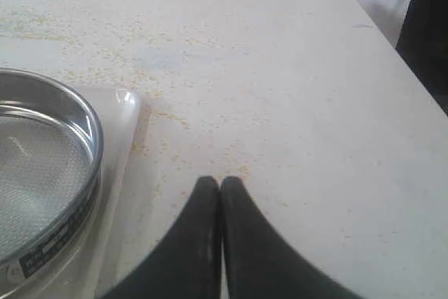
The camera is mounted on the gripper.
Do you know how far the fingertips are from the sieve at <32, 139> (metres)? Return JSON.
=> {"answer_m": 0.271}
